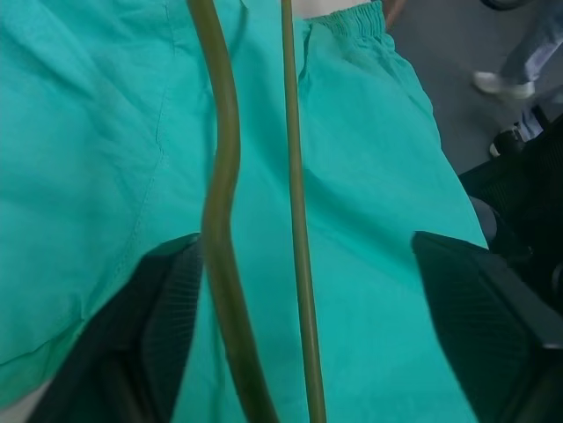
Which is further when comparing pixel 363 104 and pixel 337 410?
pixel 363 104

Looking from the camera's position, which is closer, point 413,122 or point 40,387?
point 40,387

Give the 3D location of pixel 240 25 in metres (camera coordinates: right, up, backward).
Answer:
(-0.021, 0.097, -0.179)

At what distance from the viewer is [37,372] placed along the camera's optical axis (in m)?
0.104

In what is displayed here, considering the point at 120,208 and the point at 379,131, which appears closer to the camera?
the point at 120,208

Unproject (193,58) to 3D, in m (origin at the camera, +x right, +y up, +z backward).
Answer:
(-0.045, 0.078, -0.174)

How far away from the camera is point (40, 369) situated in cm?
10.4

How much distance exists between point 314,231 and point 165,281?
10.2 centimetres

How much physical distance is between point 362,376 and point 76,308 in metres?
0.111

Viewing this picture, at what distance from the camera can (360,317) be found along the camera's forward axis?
0.152 m

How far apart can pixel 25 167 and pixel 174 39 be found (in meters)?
0.095

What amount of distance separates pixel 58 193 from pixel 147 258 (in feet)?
0.236

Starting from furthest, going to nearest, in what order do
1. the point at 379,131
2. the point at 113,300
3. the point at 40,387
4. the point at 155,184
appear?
the point at 379,131, the point at 155,184, the point at 40,387, the point at 113,300

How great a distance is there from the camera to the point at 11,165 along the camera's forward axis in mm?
124

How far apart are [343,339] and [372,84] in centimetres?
14.8

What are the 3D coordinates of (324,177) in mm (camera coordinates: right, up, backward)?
(21, 17, -168)

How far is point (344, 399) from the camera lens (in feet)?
0.441

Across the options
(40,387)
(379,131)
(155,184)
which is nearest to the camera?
(40,387)

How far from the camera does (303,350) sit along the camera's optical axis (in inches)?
5.22

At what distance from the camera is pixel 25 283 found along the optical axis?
110mm

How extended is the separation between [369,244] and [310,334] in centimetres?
5.7

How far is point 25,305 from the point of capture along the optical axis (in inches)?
4.23

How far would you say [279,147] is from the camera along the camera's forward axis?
16.9 cm
